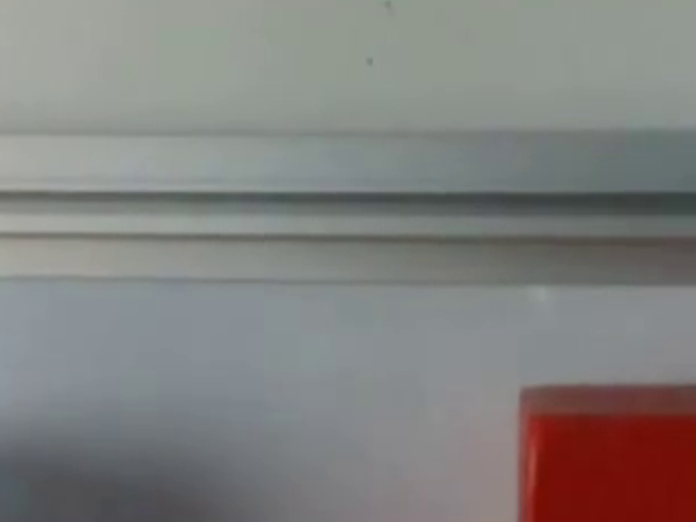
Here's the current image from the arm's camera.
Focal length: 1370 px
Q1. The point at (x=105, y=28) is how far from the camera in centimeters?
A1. Roughly 16.7 cm

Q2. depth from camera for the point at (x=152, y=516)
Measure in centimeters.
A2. Roughly 16.0 cm

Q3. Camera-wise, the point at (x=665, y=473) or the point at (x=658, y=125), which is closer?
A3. The point at (x=665, y=473)

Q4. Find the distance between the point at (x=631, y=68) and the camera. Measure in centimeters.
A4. Roughly 15.8 cm

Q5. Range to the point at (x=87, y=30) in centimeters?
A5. Roughly 16.8 cm

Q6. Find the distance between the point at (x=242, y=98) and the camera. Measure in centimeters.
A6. Roughly 16.3 cm

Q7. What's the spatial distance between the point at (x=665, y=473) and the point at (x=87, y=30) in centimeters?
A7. Roughly 9.6 cm

